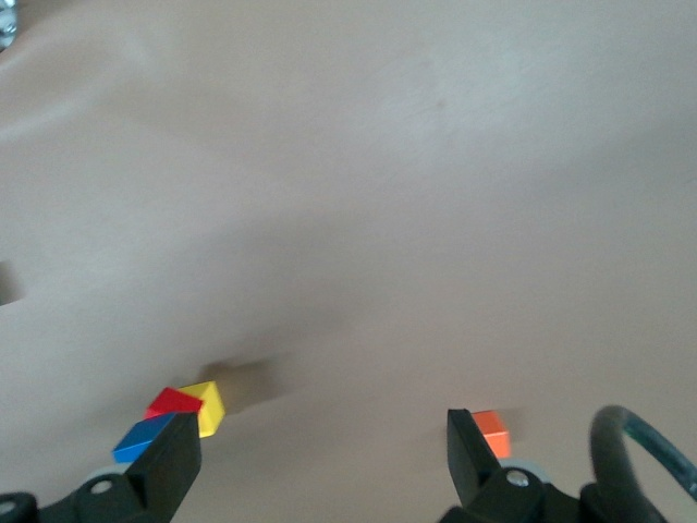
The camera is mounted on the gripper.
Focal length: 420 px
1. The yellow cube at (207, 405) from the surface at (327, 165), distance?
A straight line from the yellow cube at (207, 405) to the surface at (327, 165) would be 0.326 meters long.
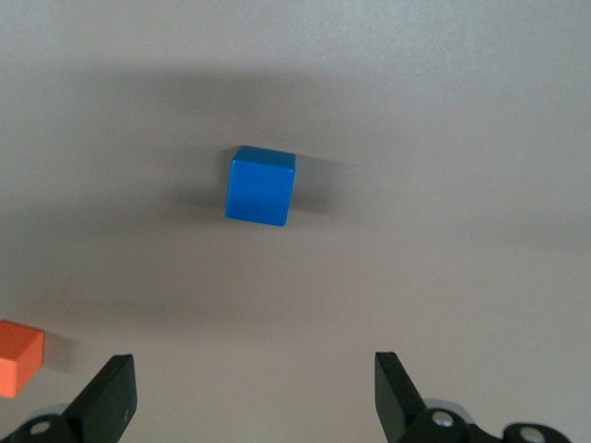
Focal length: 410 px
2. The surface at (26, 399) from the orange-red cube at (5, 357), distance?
A straight line from the surface at (26, 399) to the orange-red cube at (5, 357) would be 0.122 meters long.
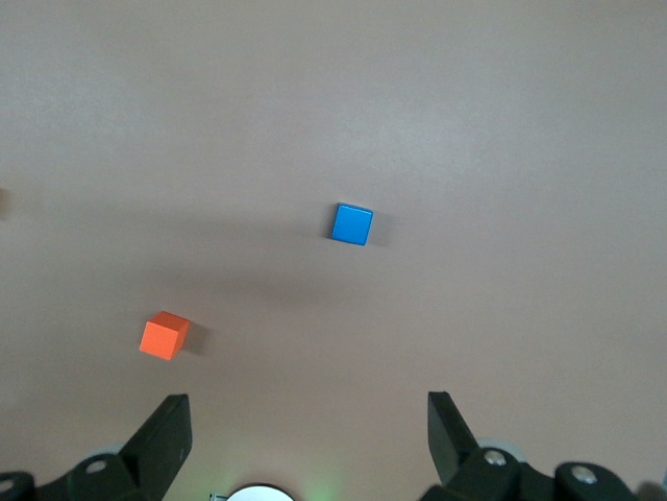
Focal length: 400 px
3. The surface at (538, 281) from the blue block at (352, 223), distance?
A straight line from the surface at (538, 281) to the blue block at (352, 223) would be 0.310 meters long.
